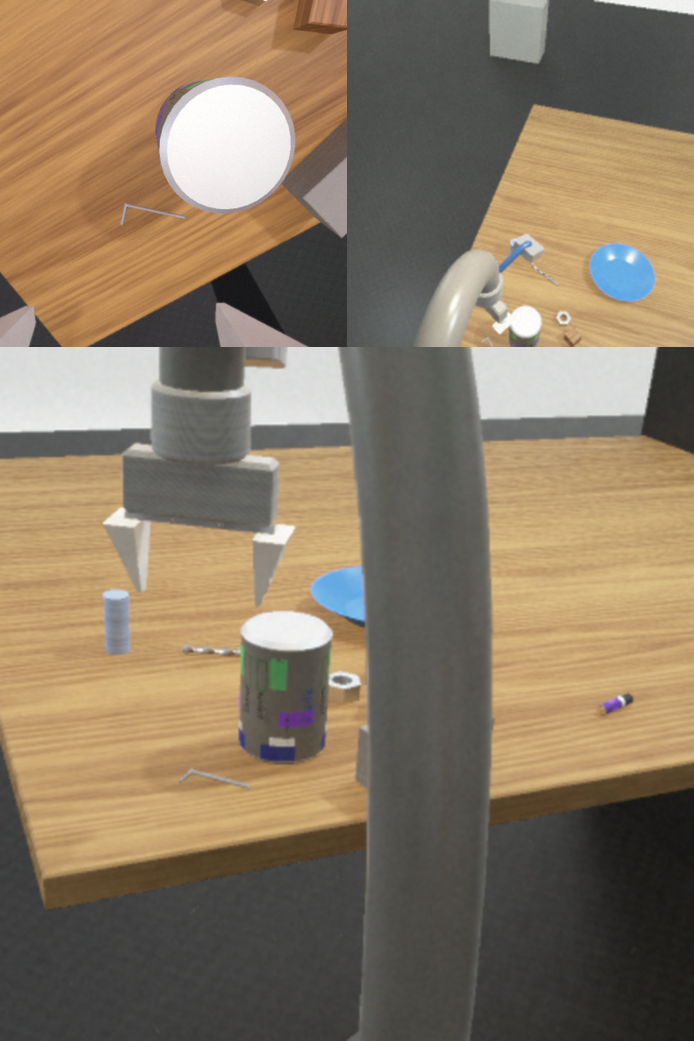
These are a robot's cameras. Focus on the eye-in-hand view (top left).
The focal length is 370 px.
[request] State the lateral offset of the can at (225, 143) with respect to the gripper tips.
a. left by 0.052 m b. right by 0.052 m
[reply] b
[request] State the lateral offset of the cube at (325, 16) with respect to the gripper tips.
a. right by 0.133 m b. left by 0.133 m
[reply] a
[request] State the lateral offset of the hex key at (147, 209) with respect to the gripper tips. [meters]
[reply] Right by 0.011 m
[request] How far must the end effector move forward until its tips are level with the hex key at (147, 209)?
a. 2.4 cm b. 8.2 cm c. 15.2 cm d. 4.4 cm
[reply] c
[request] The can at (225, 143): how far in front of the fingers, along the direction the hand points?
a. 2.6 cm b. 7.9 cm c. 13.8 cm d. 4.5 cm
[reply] d
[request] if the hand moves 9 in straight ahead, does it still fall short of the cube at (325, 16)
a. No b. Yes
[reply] a
